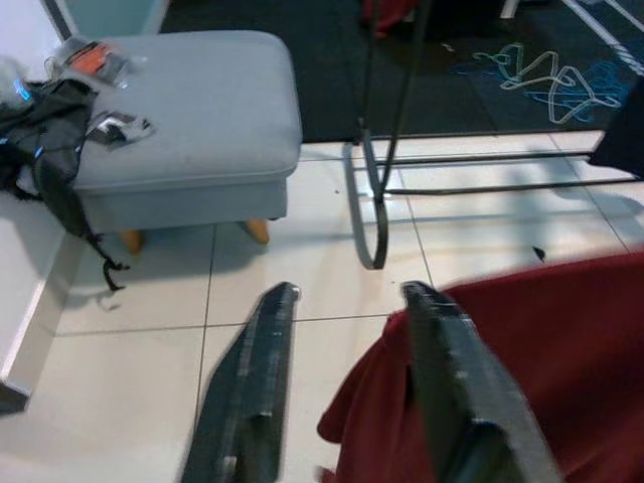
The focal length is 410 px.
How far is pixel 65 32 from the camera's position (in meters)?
1.044

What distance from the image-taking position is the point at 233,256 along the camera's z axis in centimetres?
107.0

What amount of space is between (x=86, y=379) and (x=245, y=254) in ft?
1.464

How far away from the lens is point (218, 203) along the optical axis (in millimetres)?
852

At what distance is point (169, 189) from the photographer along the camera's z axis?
791 millimetres

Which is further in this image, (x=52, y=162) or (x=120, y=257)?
(x=120, y=257)

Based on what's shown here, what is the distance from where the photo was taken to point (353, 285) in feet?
3.320

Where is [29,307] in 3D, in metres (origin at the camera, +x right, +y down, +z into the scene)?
(-0.624, 0.143, 0.871)

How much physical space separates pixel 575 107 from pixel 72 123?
5.215 ft

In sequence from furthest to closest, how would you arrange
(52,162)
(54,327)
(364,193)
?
(364,193) → (54,327) → (52,162)

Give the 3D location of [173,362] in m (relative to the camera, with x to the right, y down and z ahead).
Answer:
(-0.330, 0.269, 0.901)

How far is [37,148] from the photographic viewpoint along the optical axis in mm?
721

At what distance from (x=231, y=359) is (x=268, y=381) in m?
0.011

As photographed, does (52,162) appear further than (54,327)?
No

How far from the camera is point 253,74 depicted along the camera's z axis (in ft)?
3.049

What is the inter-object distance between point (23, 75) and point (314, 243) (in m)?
0.708

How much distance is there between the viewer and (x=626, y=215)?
1183 millimetres

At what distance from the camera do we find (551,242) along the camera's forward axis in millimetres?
1111

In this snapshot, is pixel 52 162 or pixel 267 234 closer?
pixel 52 162

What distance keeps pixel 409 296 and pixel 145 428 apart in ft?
2.906

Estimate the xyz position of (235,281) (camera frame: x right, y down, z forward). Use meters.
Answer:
(-0.219, 0.102, 1.023)

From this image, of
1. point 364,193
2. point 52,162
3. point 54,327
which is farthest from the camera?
point 364,193

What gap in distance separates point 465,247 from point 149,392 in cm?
83.3
